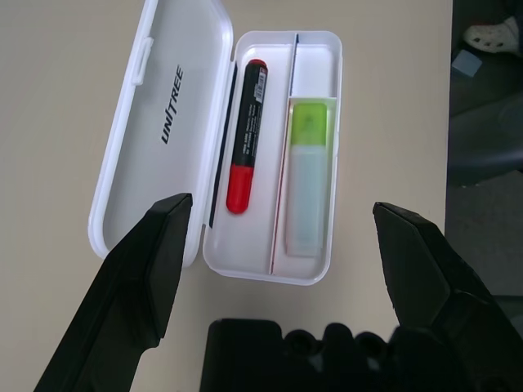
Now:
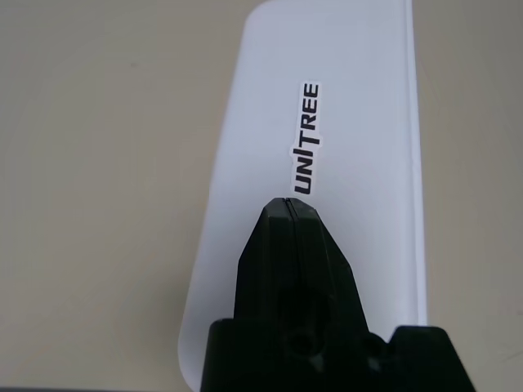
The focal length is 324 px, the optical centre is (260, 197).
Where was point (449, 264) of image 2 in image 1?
[360, 209]
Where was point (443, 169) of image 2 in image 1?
[363, 151]
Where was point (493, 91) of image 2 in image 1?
[400, 99]
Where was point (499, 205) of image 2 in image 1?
[393, 174]
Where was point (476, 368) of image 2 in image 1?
[369, 265]
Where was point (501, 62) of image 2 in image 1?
[407, 79]
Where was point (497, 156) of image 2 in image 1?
[396, 143]
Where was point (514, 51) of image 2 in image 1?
[415, 71]
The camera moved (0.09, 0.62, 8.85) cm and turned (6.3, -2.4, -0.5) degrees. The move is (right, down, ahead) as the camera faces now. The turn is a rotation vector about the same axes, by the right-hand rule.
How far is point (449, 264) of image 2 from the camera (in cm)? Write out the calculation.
In image 1: (360, 209)
Lens distortion: small
Without the rotation = (360, 209) rotated by (-6.3, 2.4, 0.5) degrees = (376, 246)
Shift in x = 376 - 449 = -73 px
Pixels from centre = 376 - 260 = 116 px
Depth = (focal length × move right - pixels from centre × move ahead) / shift = (324 × 0.09 - 116 × 8.85) / (-73) = (29.16 - 1026.6) / (-73) = -997.44 / (-73) = 13.7 cm
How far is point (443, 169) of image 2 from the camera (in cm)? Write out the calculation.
In image 1: (363, 151)
Lens distortion: small
Without the rotation = (363, 151) rotated by (-6.3, 2.4, 0.5) degrees = (377, 187)
Shift in x = 377 - 443 = -66 px
Pixels from centre = 377 - 260 = 117 px
Depth = (focal length × move right - pixels from centre × move ahead) / shift = (324 × 0.09 - 117 × 8.85) / (-66) = (29.16 - 1035.45) / (-66) = -1006.29 / (-66) = 15.2 cm
